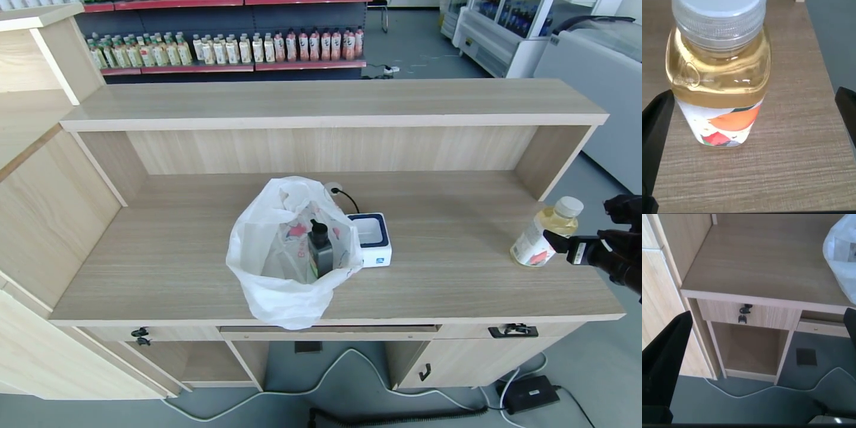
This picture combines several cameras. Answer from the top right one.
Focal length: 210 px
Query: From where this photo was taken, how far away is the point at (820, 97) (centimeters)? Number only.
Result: 28.3
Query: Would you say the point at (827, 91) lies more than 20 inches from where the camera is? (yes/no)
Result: no
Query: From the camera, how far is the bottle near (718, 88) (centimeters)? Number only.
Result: 10.8
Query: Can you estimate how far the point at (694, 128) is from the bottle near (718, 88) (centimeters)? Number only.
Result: 7.6
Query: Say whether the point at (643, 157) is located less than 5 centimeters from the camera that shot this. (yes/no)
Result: no
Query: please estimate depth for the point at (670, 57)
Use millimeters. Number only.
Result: 114
